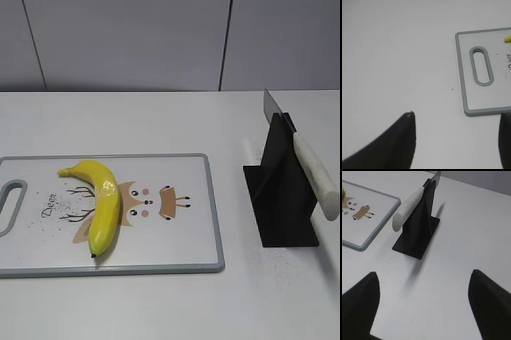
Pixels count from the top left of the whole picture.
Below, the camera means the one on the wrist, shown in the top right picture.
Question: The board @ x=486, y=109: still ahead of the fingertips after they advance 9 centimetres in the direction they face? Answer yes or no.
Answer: yes

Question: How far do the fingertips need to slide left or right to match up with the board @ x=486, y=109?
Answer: 5.5 centimetres to the right

